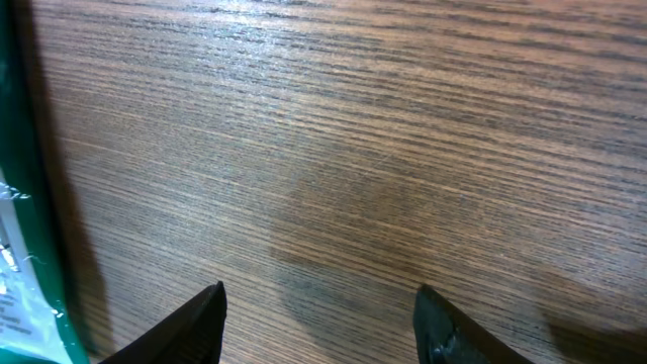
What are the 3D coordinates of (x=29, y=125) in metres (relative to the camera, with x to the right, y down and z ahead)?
(-0.114, -0.022, 0.127)

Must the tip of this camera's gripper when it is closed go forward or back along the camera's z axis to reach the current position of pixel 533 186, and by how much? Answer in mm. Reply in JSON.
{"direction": "back", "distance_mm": 17}

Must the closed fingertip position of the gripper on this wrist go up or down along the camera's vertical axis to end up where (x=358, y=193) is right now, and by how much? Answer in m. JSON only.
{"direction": "up", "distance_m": 0.031}

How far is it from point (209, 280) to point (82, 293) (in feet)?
0.258

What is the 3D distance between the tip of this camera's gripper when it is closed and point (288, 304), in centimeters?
2.3

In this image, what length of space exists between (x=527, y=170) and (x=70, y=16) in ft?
0.481

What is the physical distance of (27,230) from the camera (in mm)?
133

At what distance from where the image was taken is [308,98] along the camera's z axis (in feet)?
0.295

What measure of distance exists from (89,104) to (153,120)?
2.9 centimetres

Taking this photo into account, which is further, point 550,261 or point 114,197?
point 114,197

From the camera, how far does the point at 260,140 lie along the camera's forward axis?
99mm

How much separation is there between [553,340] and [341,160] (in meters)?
0.075

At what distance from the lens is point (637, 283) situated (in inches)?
3.03

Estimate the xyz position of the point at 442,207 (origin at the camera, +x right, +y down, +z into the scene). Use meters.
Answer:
(0.032, 0.007, 0.087)

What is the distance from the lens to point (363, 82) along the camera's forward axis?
84 millimetres

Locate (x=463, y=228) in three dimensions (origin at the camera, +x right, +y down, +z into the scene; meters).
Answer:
(0.038, 0.012, 0.086)

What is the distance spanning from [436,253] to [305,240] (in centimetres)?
3.9

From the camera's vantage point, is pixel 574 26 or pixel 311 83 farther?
pixel 311 83

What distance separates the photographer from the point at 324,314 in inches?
4.33

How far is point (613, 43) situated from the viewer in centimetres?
6.6

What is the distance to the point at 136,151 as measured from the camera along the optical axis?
116mm

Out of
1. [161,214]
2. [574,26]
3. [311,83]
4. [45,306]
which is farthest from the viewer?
[45,306]

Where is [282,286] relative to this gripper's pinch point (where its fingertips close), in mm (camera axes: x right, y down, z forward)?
(-13, 1, 17)

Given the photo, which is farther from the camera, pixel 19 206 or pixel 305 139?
pixel 19 206

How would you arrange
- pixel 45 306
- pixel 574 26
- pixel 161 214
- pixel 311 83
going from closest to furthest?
pixel 574 26
pixel 311 83
pixel 161 214
pixel 45 306

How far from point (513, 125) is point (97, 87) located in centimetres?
13.0

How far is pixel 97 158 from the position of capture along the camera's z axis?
4.87 inches
